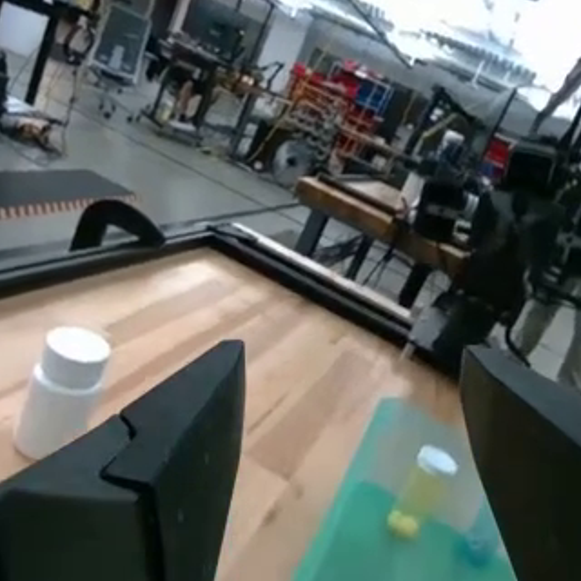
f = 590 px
From the camera's view, which way should the round cap at [77, 353] be slid if it is meant to get closer to the bottle at [436, 467] sideways: right or left?
right
In a frame centered on the bottle at [436, 467] with image x pointing right, is the x coordinate of the round cap at [77, 353] positive or negative?
negative
